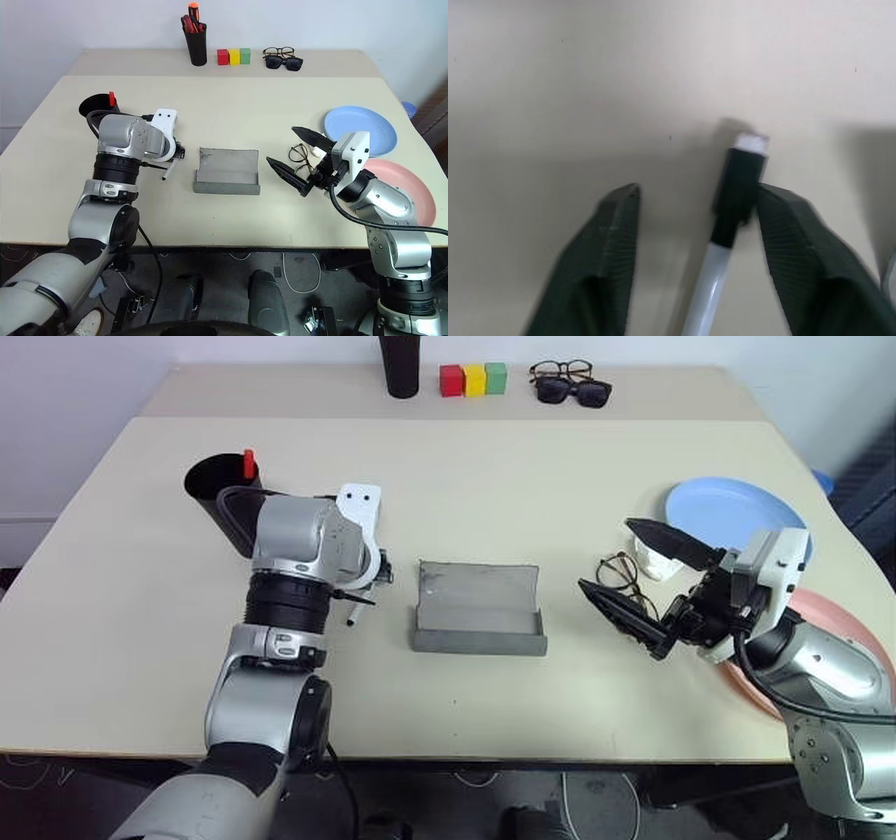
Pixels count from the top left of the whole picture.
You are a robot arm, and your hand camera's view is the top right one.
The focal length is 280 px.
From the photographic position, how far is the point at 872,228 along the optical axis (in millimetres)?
108

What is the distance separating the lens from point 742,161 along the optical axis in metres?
0.10

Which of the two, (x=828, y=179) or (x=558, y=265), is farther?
(x=828, y=179)

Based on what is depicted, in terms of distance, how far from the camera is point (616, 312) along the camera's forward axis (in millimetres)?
67

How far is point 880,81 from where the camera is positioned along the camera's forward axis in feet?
0.36

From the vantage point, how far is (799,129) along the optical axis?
10.7 centimetres

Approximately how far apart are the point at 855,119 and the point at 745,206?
0.185 feet

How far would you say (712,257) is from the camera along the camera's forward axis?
0.333ft

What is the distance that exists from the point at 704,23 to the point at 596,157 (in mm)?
68

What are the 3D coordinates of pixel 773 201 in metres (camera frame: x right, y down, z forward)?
(0.031, 0.010, 0.087)

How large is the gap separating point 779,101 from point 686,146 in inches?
1.58

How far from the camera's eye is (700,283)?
0.333 ft

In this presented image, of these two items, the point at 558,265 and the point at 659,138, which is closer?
the point at 558,265

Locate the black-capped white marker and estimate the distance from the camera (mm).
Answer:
(732,210), 101 mm

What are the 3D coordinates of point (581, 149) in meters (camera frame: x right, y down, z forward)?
(-0.036, -0.008, 0.108)

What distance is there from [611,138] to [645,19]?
48 millimetres

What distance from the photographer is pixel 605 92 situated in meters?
0.11
